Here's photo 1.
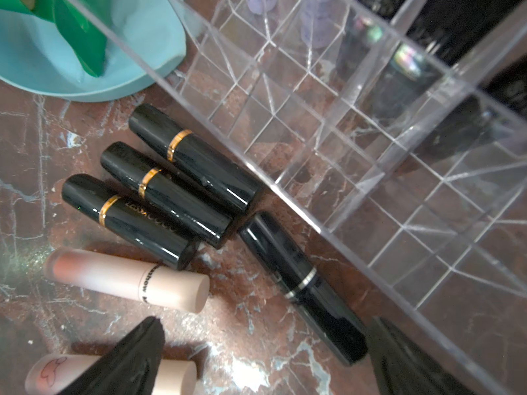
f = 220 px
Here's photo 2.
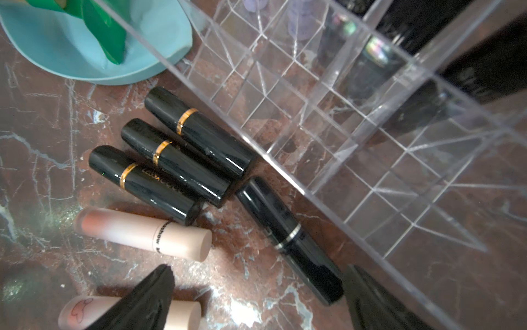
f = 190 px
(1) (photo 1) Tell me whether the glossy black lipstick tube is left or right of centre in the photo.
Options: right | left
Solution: left
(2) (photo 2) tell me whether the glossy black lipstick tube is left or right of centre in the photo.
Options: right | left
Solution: left
